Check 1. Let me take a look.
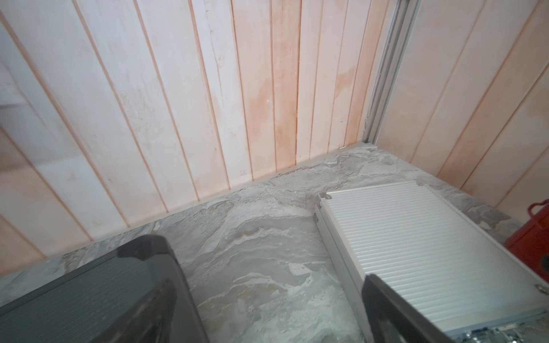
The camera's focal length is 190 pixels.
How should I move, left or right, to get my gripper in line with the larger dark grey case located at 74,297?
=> Left.
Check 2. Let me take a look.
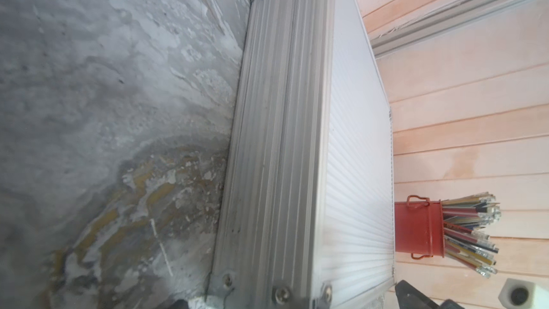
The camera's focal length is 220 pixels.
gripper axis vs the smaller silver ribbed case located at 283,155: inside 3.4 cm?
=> Nope.
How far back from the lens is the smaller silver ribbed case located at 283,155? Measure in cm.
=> Approximately 10.4 cm.
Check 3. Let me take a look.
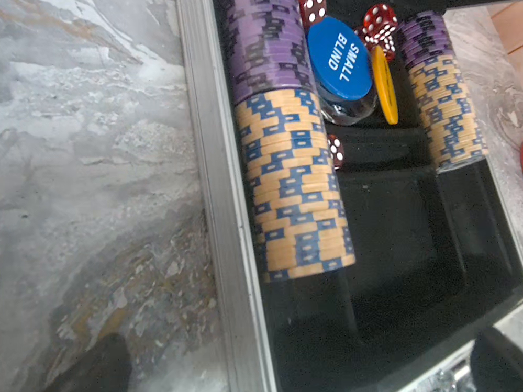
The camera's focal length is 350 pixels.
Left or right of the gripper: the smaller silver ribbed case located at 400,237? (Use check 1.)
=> Right.
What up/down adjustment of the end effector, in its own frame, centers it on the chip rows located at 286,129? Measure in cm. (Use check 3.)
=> Up 3.4 cm.
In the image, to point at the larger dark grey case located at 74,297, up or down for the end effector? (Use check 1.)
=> Down.
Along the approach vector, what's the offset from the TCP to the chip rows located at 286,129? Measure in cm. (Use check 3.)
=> Approximately 5.8 cm.
